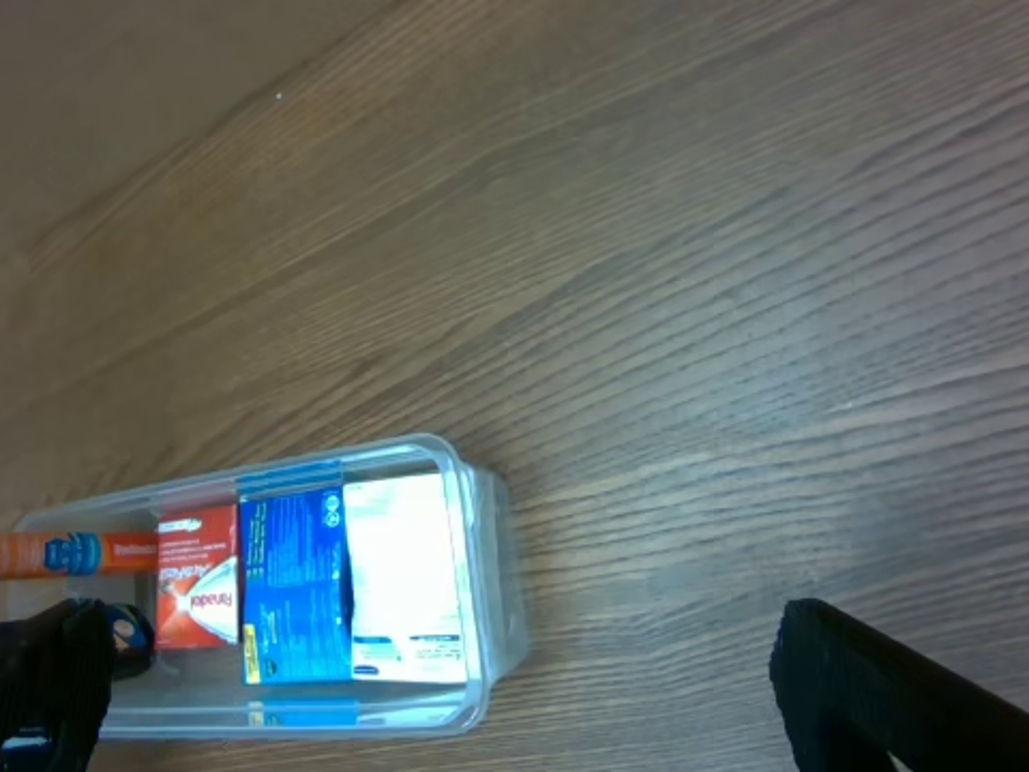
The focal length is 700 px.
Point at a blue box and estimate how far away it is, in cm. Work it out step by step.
Location: (290, 524)
Opposite edges: (292, 493), (298, 682)
Size in the image = sqrt((298 - 292)^2 + (682 - 493)^2) = 189 px
Physical size ≈ 11.0 cm
Distance = focal length * physical size / size in the image = 700 * 11.0 / 189 = 40.7 cm
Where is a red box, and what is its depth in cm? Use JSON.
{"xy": [198, 545], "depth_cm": 46.2}
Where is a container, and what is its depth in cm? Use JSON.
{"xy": [189, 700], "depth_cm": 43.5}
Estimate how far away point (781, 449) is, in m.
0.346
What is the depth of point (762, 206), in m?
0.369
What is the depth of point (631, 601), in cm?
36.7
